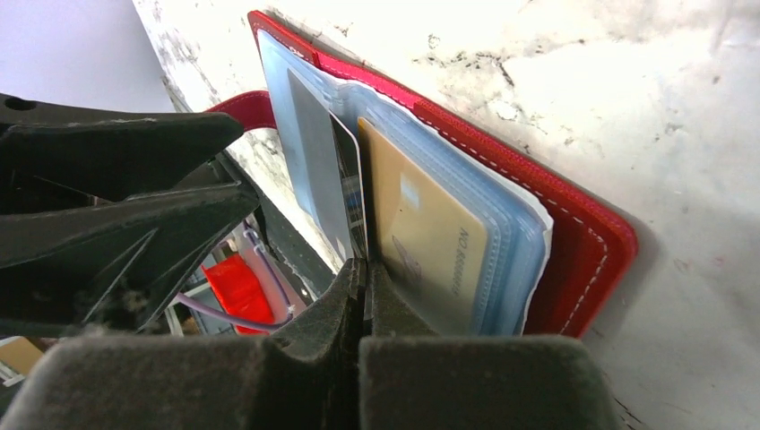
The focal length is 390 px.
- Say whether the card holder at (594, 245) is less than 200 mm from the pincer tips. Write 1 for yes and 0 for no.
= 1
